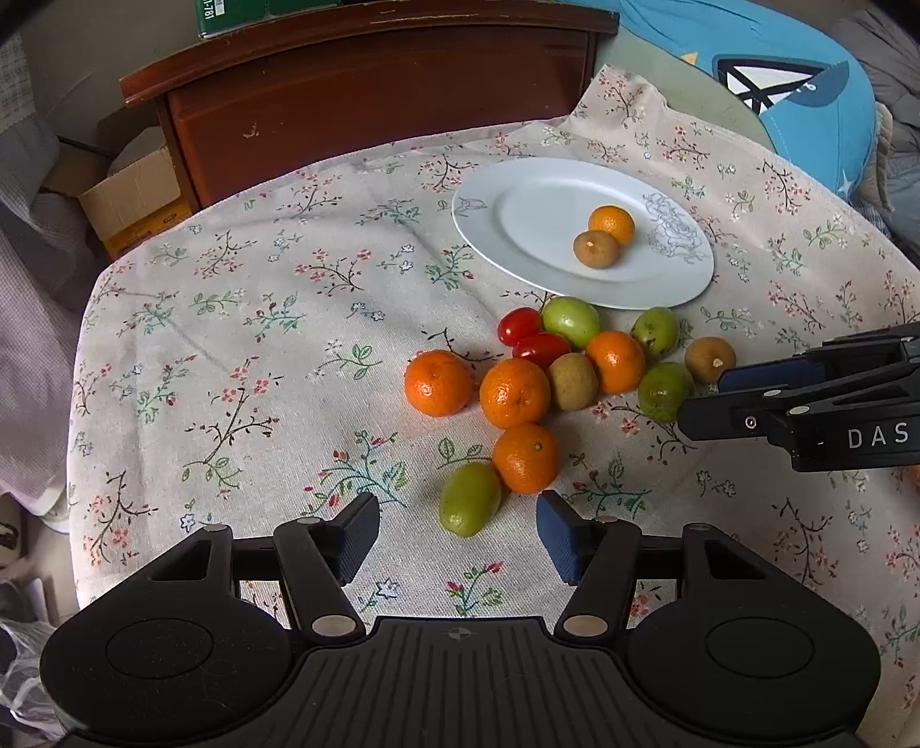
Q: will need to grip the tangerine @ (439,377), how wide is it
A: 3.2 centimeters.
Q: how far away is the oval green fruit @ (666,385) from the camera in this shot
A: 19.0 centimeters.
